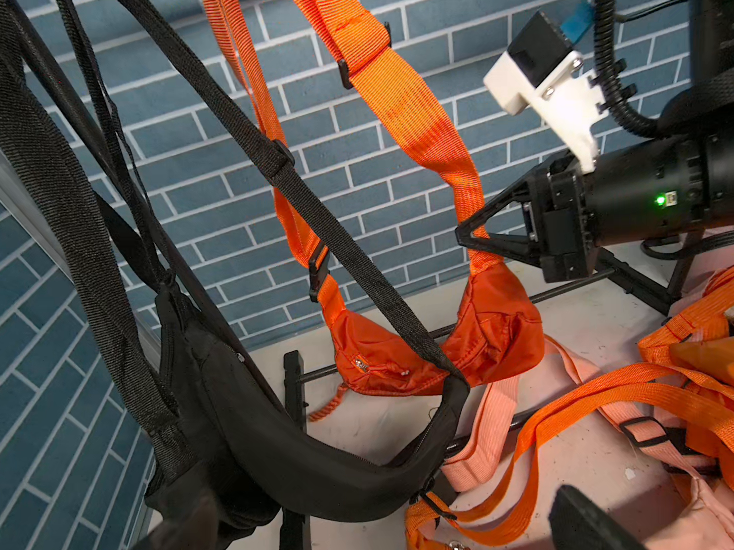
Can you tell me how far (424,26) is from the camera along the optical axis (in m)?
0.490

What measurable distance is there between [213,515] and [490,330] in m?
0.246

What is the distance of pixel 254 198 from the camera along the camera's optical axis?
1.794ft

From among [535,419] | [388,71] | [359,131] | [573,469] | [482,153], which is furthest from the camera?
[482,153]

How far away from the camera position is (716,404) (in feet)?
0.927

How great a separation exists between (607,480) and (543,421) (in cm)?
7.7

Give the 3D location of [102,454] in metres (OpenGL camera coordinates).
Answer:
(-0.374, -0.239, -0.487)

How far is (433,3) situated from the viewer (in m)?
0.480

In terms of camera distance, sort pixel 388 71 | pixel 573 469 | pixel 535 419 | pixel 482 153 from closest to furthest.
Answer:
pixel 388 71, pixel 573 469, pixel 535 419, pixel 482 153

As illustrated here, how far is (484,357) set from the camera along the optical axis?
29.2cm

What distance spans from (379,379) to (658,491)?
0.984 feet

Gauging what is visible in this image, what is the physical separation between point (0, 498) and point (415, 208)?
0.629 meters

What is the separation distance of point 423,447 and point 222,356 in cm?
18.9

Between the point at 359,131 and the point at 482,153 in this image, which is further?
the point at 482,153

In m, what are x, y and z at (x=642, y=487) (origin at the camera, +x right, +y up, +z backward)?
(0.280, -0.202, -0.318)

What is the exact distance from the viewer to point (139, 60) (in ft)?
1.517

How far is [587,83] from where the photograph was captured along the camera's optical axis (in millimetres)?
205

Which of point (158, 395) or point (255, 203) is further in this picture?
point (255, 203)

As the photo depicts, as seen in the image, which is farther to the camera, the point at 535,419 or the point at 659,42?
the point at 659,42

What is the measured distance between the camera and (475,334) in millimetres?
290

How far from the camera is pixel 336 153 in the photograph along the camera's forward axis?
54.9cm

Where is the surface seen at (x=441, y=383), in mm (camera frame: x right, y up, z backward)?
(68, -94, -302)

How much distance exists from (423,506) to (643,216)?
28.2 cm
